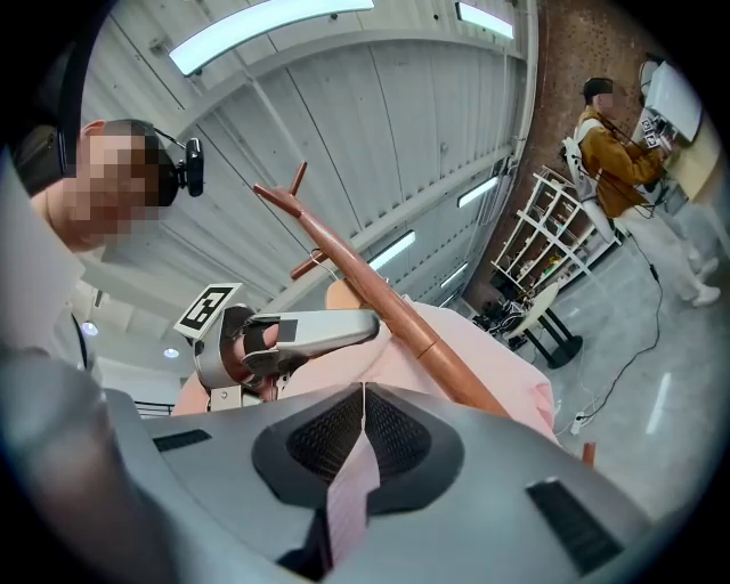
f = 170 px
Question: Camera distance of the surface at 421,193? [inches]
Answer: 88.9 in, roughly.

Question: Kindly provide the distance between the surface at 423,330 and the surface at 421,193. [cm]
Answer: That's roughly 275.1 cm.

